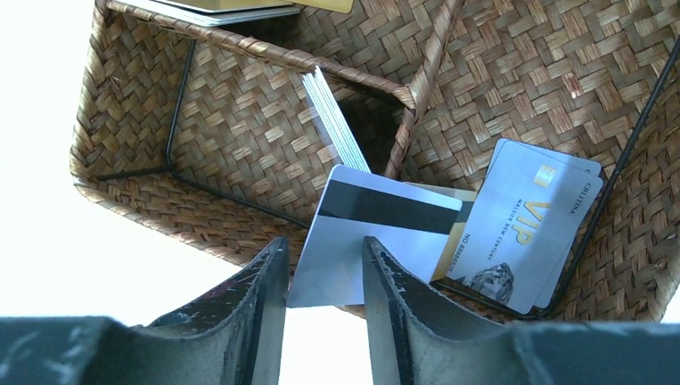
the VIP card seen at (520, 224) distance from viewpoint (cm):
21.0
pixel (536, 277) depth (from camera) (cm):
21.0
sensor-to-pixel (315, 34) distance (cm):
22.4
